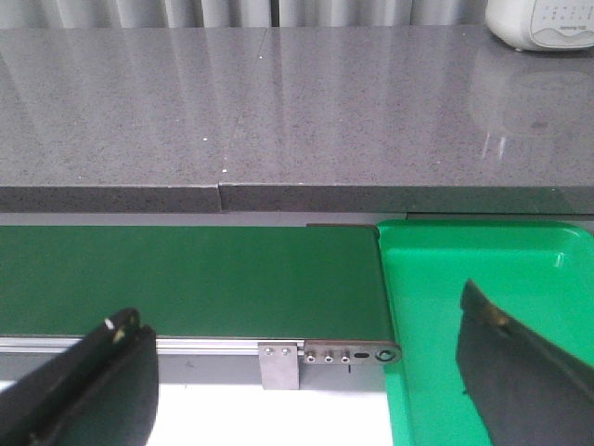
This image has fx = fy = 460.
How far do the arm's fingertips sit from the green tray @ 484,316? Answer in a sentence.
Right now, the green tray @ 484,316 is 0.043m from the gripper tips.
